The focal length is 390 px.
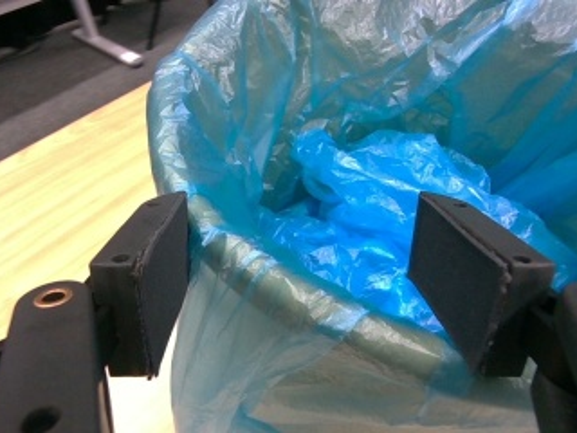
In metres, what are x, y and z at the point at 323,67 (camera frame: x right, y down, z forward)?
(0.022, -0.094, 0.249)

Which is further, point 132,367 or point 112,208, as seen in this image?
point 112,208

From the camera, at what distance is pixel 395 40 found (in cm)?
25.2

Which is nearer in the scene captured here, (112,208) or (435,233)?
(435,233)

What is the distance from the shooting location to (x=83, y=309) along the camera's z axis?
0.063 meters

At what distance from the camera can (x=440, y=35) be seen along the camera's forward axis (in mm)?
252

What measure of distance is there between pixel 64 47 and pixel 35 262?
77.22 inches

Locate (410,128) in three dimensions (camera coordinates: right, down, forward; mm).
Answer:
(84, -60, 273)

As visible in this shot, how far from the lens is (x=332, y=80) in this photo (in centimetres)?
25.4

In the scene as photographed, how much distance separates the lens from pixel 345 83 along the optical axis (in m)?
0.256

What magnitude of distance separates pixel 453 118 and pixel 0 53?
2.223 metres

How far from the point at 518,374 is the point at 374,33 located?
8.85 inches

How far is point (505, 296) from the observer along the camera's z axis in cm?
7.3

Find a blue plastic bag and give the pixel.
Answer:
(359, 208)

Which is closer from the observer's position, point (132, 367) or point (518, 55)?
point (132, 367)

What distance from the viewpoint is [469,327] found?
0.082 meters

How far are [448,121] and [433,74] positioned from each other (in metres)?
0.033

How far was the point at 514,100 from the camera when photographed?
0.826 feet
